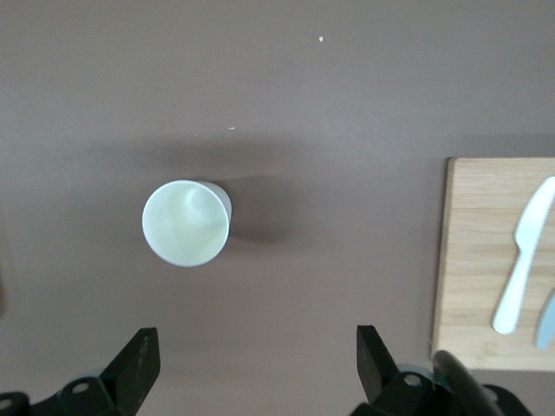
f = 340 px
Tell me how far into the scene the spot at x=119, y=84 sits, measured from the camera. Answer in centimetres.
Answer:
Around 35.0 cm
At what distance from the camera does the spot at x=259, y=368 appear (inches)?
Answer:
Around 15.9 in
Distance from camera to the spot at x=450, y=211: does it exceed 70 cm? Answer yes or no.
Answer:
No
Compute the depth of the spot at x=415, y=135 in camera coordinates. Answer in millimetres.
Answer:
Around 347 mm
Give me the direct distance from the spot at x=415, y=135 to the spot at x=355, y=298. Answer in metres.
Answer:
Around 0.189 m
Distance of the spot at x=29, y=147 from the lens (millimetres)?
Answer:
Around 366 mm
